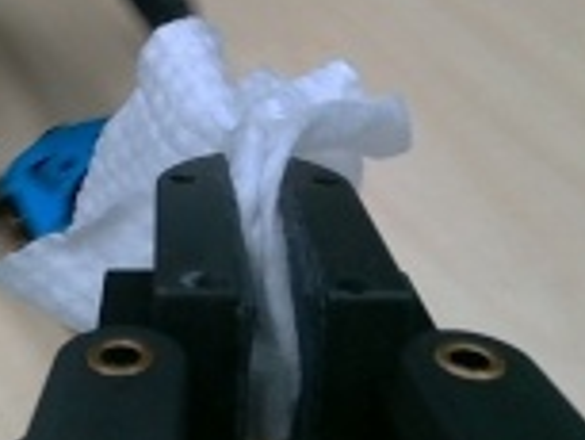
point (319, 327) distance from viewpoint (millimeters) ... 77
d(point (529, 308), point (460, 304)) (millimeters) ... 21
depth to point (151, 17) (millimeters) ... 279
